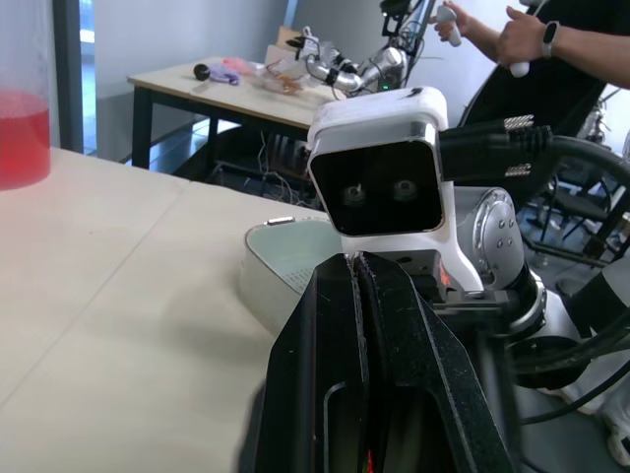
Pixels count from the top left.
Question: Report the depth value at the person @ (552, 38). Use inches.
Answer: 33.0 in

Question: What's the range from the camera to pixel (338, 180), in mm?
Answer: 127 mm

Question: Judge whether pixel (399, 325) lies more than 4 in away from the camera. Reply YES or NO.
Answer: NO

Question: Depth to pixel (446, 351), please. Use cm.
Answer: 6.3 cm

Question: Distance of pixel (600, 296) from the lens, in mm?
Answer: 274 mm

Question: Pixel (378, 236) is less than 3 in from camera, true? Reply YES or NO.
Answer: NO

